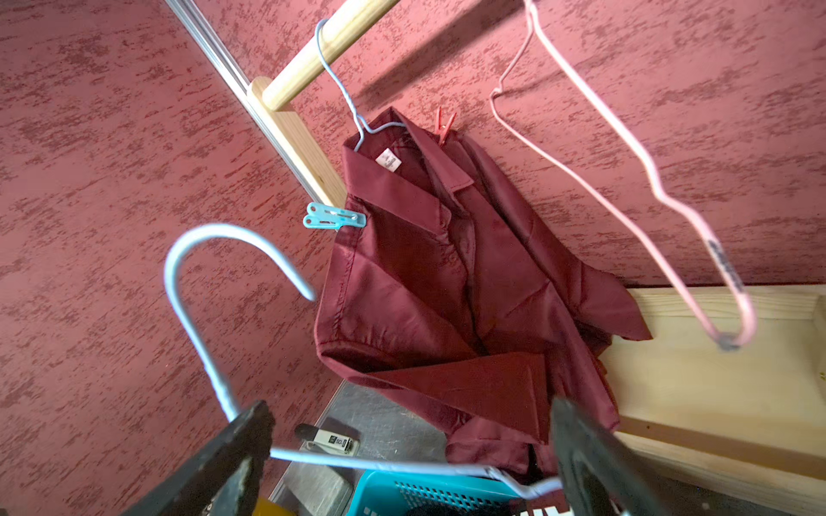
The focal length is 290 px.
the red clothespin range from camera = 43.7 cm
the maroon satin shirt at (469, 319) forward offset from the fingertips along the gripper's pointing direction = 26.9 cm
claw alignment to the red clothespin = 4.9 cm to the right, then 4.5 cm up
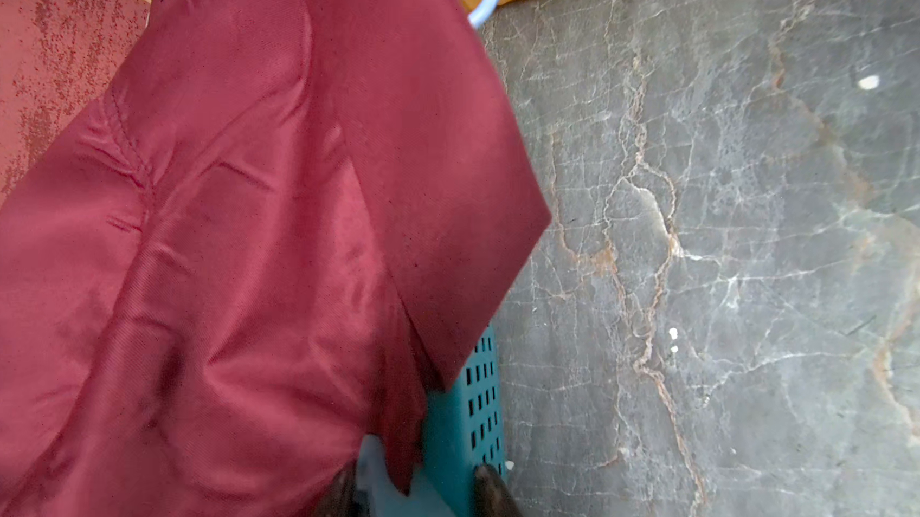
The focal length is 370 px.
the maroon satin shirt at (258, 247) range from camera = 10.6 cm
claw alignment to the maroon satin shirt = 4.6 cm to the left, then 4.7 cm up
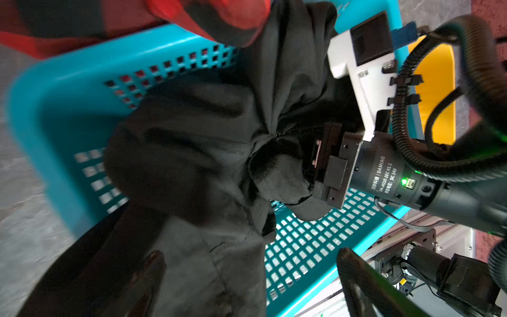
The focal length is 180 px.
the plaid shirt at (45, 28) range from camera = 10.4 cm
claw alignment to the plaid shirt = 12.1 cm to the left, then 10.4 cm up
